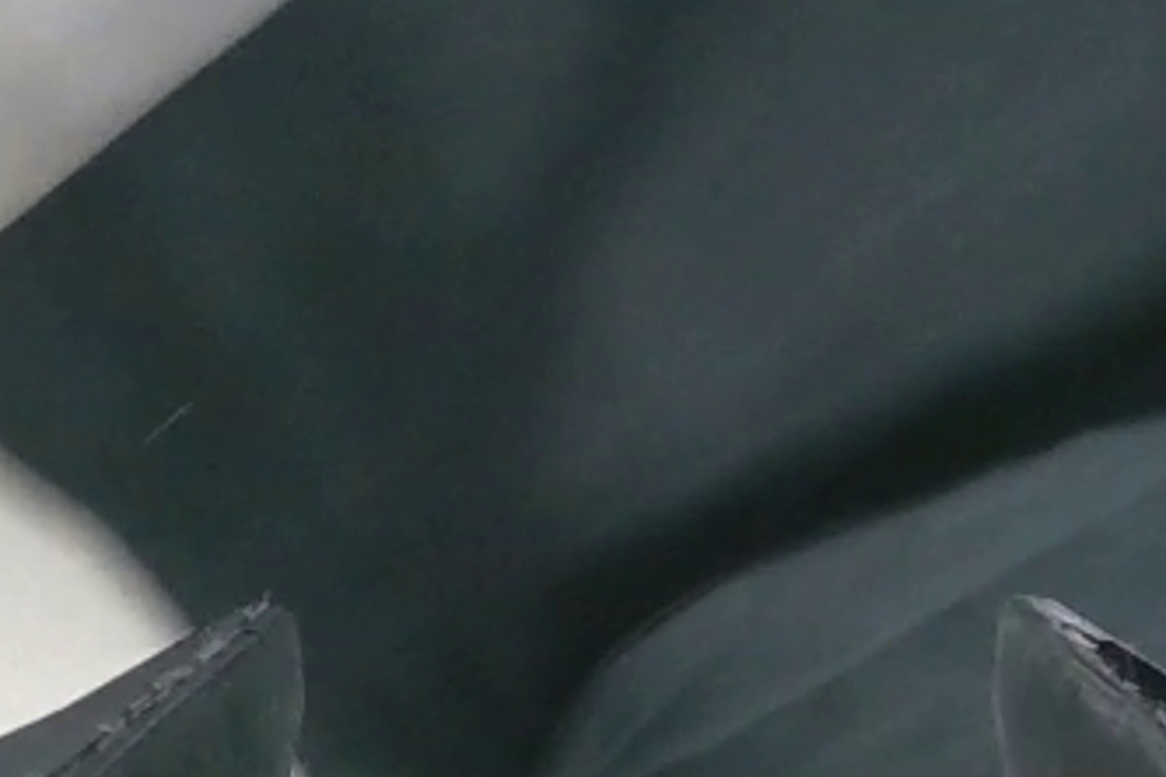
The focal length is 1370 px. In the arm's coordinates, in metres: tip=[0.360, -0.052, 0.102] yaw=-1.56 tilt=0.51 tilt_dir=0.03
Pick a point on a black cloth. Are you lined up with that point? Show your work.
Black cloth: at (1069, 110)
Spot straight below the gripper: (652, 392)
Offset right in the picture ~ 0.064 m
Offset up in the picture ~ 0.045 m
Picture right, in the arm's axes = (cos(yaw), sin(yaw)) = (cos(-1.56), sin(-1.56)) = (0.011, -1.000)
Picture up, in the arm's axes = (-sin(yaw), cos(yaw)) = (1.000, 0.011)
Move = offset right * picture right + offset up * picture up = 0.064 * (0.011, -1.000) + 0.045 * (1.000, 0.011) = (0.046, -0.064) m
New position = tip + move = (0.360, -0.052) + (0.046, -0.064) = (0.406, -0.116) m
Distance to move = sqrt(0.046**2 + (-0.064)**2) = 0.079 m
Lined up (within 0.02 m)? 0.079 >= 0.02, so no
